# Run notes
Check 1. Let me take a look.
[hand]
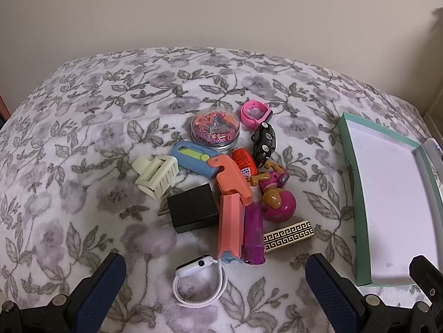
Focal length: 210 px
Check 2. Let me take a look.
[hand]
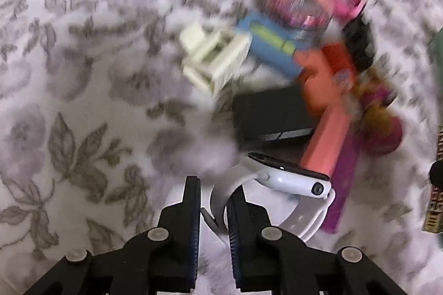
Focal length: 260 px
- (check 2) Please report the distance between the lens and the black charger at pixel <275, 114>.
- 178 millimeters
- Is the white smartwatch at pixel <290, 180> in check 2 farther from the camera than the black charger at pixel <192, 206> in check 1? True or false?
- false
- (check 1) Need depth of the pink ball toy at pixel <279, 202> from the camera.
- 221 millimeters
